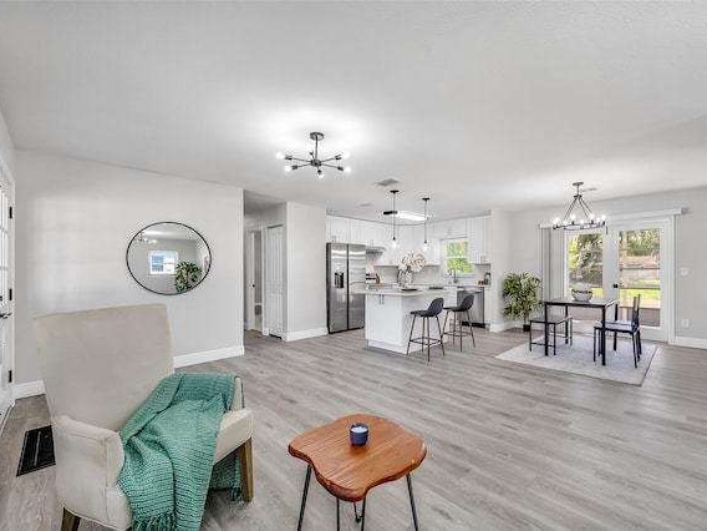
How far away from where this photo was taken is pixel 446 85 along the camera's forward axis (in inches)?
92.4

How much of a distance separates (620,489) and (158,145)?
4546mm

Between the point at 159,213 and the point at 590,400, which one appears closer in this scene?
the point at 590,400

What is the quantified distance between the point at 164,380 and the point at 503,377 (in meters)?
3.48

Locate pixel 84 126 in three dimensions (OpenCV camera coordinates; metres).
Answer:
(-2.32, -1.20, 3.08)

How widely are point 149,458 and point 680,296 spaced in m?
7.20

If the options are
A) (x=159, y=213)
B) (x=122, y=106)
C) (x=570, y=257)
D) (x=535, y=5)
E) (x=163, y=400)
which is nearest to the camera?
(x=535, y=5)

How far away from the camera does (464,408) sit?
3.13m

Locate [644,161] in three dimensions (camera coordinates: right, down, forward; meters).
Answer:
(3.35, -1.20, 3.88)

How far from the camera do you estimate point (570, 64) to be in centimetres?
209

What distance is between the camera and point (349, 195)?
5.65 metres

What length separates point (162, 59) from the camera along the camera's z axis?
83.1 inches

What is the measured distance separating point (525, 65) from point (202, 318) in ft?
15.1

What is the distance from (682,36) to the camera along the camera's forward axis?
5.97 feet

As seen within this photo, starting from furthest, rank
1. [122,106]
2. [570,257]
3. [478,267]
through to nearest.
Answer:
[478,267] → [570,257] → [122,106]

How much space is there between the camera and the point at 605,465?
2185 mm

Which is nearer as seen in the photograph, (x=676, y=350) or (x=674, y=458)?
(x=674, y=458)

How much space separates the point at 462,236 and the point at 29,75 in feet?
24.2

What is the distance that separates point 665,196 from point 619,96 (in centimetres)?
441

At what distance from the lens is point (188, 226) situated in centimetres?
475

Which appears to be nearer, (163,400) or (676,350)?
(163,400)

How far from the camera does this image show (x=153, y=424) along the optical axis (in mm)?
1798

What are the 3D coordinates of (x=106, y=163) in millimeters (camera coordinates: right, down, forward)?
(-2863, -1180, 4136)
